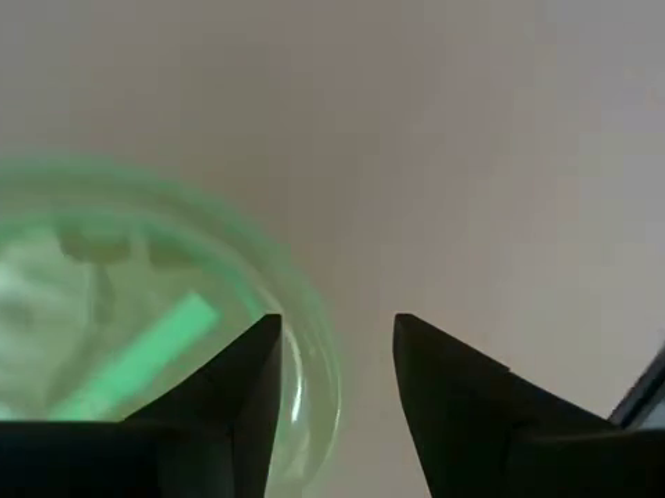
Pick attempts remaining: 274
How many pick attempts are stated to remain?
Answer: There are 274 pick attempts remaining.
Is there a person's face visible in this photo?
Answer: No, there is none.
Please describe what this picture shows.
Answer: The picture is a blurry close view of a translucent green, round-edged object resting on a plain pale brownish-grey surface, with two dark gripper fingers at the bottom.
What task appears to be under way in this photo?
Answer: Possibly reaching towards a round item.
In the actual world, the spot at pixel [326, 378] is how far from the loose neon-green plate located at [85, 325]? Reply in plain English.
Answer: I'd say 9.0 cm.
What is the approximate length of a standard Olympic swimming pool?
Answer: 50 metres.
